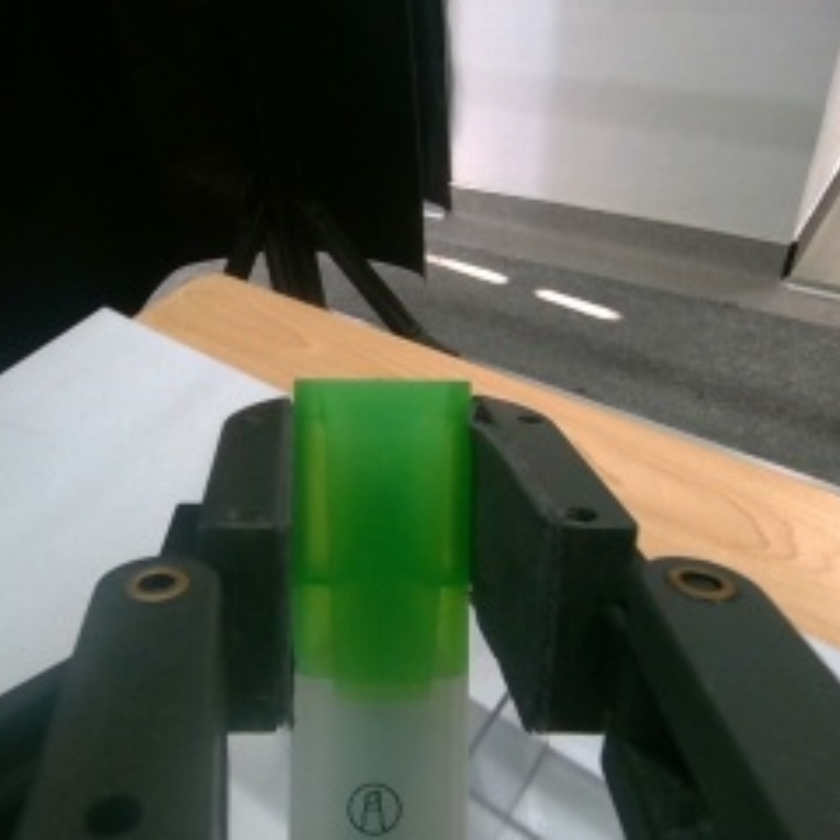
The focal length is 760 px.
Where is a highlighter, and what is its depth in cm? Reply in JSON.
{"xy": [379, 600], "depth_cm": 8.6}
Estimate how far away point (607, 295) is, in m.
1.536
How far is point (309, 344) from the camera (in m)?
0.526
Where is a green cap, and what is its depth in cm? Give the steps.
Location: (379, 428)
Edge pixels: (378, 694), (384, 383)
Apparent span = sqrt((384 - 378)^2 + (694 - 383)^2) = 311 px
Actual span: about 3.5 cm
Depth = focal length * actual span / apparent span = 760 * 3.5 / 311 = 8.6 cm
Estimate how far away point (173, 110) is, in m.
1.334
